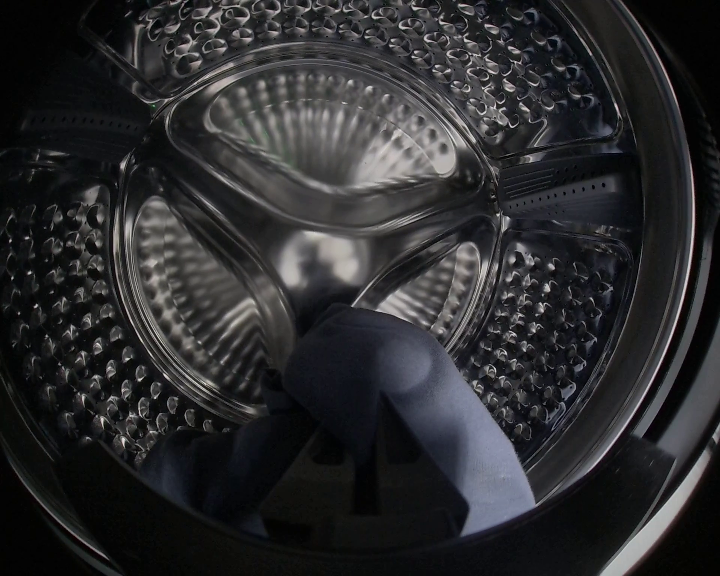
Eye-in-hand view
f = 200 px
1. depth of point x=459, y=256
A) 23.6 centimetres
B) 16.4 centimetres
A) 23.6 centimetres
2. How far into the scene is point x=442, y=215, counting from the camera?
A) 20.4 centimetres
B) 10.0 centimetres
A) 20.4 centimetres
3. Give me the depth of point x=241, y=284.
A) 34.3 centimetres
B) 18.1 centimetres
C) 9.5 centimetres
D) 5.0 centimetres
B) 18.1 centimetres
